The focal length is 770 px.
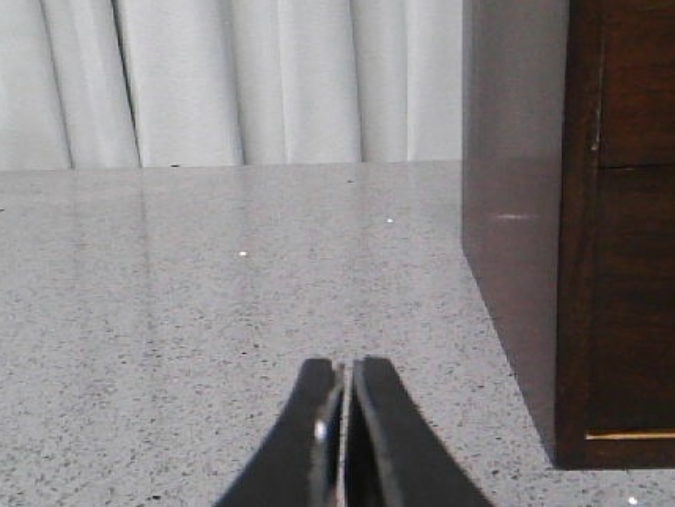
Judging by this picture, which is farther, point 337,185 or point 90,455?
point 337,185

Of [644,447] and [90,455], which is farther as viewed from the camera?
[90,455]

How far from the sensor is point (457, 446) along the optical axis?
0.318 m

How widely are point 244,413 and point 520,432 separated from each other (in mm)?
118

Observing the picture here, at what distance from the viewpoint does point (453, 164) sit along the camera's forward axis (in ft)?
2.468

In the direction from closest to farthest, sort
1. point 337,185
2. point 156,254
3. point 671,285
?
point 671,285 → point 156,254 → point 337,185

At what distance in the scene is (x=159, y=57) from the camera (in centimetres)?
73.9

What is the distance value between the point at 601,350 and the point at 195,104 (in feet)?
1.830

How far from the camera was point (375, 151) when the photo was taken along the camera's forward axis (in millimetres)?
784

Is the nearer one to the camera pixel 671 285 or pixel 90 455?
pixel 671 285

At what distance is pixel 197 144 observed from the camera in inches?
30.41

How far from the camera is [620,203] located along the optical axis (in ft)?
0.870

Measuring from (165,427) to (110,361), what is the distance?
7.5cm

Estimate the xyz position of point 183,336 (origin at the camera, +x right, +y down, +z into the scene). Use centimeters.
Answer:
(-8.3, 4.4, 42.4)

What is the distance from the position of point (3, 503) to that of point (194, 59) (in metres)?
0.520

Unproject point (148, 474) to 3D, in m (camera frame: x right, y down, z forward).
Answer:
(-0.073, 0.085, 0.311)

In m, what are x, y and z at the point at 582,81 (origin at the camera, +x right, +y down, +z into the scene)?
(0.081, -0.057, 0.251)

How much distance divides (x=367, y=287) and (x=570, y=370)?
0.202 meters

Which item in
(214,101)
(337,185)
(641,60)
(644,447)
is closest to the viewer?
(641,60)

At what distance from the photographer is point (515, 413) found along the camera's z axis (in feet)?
1.113

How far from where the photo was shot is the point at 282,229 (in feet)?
1.923

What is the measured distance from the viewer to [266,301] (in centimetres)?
46.2

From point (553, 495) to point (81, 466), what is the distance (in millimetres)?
181
